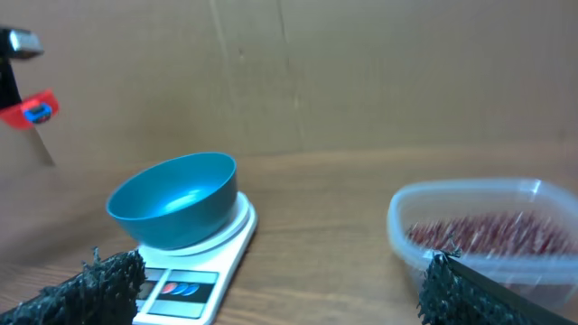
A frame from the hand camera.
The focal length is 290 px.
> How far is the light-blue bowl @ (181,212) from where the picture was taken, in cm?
31.6 centimeters
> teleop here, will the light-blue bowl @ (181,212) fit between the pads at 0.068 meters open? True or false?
false
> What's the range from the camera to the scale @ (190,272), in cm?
34.0 centimeters
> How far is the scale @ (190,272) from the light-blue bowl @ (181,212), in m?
0.078 meters
